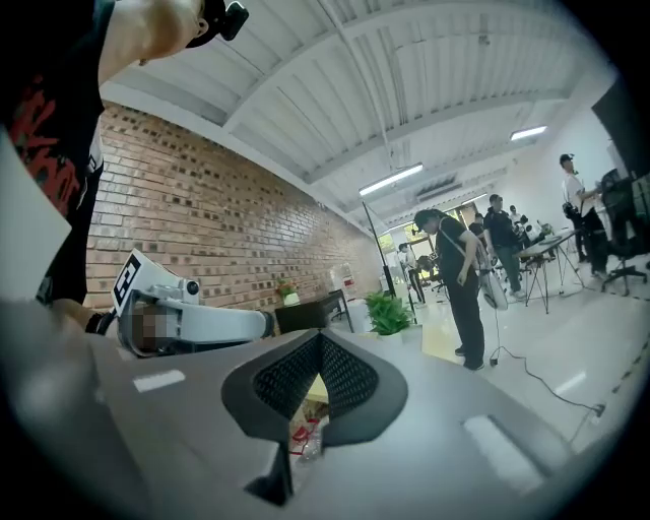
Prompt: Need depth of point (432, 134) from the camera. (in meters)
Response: 1.869 meters

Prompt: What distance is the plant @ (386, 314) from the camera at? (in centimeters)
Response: 59.9 centimeters

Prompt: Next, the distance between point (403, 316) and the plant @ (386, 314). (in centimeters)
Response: 8.1 centimeters

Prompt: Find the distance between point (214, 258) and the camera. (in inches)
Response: 32.3 inches

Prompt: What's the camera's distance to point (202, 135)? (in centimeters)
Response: 86.1 centimeters

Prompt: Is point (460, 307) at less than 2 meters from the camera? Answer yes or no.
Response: yes

